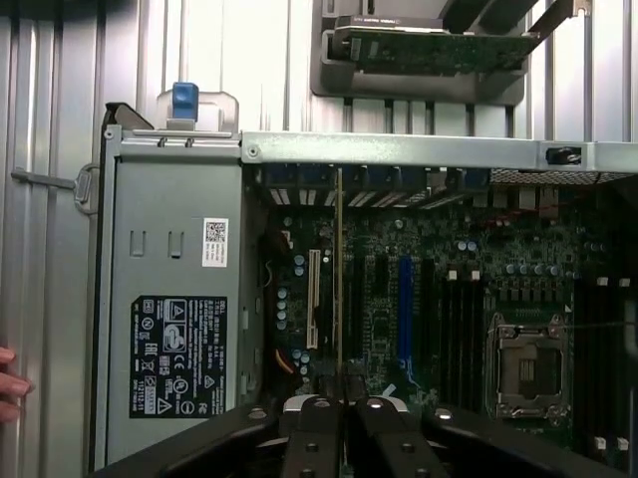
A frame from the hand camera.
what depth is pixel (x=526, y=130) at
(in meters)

0.381

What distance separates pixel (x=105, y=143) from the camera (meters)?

0.202

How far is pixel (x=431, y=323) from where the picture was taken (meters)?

0.353

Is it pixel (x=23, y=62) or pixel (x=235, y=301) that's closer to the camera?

pixel (x=235, y=301)

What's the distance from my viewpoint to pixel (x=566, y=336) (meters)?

0.356

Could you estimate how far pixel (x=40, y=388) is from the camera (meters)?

0.362

